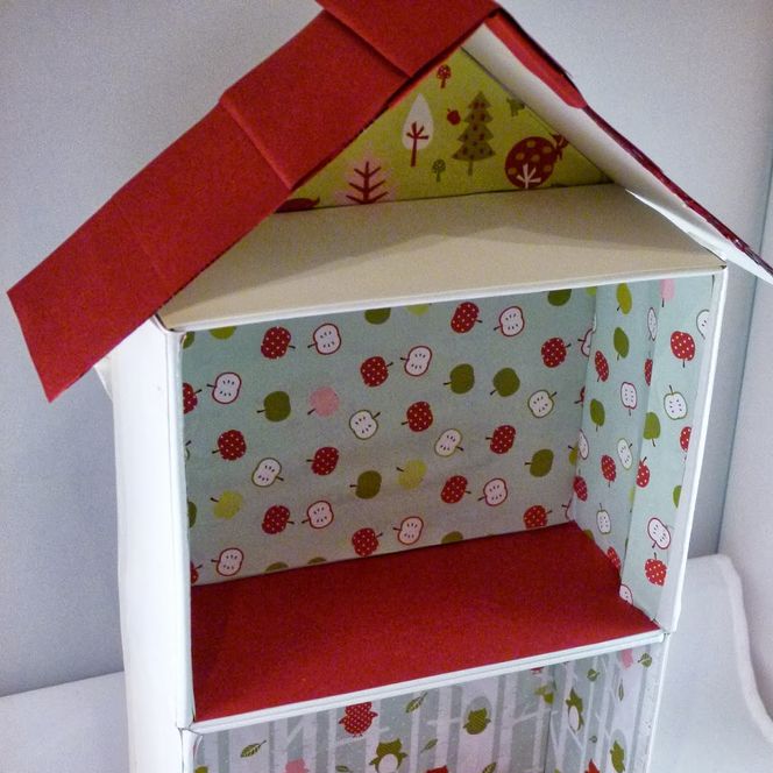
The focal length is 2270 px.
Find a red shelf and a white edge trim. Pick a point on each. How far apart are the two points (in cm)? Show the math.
Red shelf: at (401, 618), depth ≈ 94.7 cm
White edge trim: at (424, 683), depth ≈ 91.1 cm
Offset in the image plane ≈ 2.7 cm
Depth offset = 94.7 − 91.1 = 3.6 cm
Straight-line distance = √(offset in the image plane² + depth offset²) = √(2.7² + 3.6²) = 4.5 cm
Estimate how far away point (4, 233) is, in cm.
97.1
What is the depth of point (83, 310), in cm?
81.1
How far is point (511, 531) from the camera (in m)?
1.02
